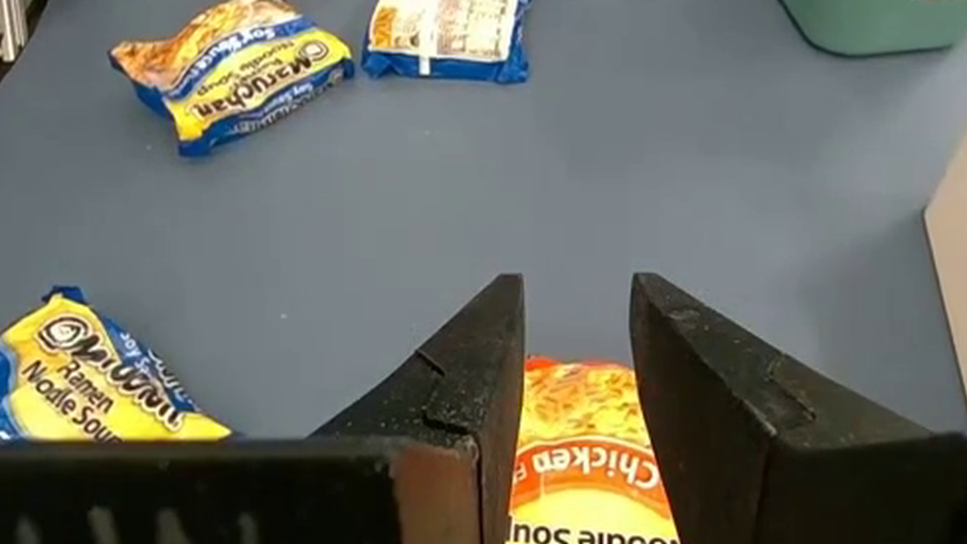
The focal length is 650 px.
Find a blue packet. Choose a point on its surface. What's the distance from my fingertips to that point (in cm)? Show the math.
Where the fingertips would meet: pixel (592, 308), depth ~ 10.9 cm
Blue packet: pixel (451, 6), depth ~ 44.5 cm
Ahead = object depth - fingertip depth = 44.5 - 10.9 = 33.6 cm
Right of the fingertips ~ -6.4 cm
Down from the fingertips ~ -15.1 cm
Distance = sqrt(ahead**2 + right**2 + down**2) = sqrt(33.6**2 + (-6.4)**2 + (-15.1)**2) = 37.4 cm
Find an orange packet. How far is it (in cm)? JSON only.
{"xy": [588, 491], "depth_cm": 22.7}
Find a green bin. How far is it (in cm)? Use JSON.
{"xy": [857, 12], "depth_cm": 41.2}
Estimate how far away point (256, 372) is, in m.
0.303
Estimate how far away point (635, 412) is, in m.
0.247
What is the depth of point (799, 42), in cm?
45.7
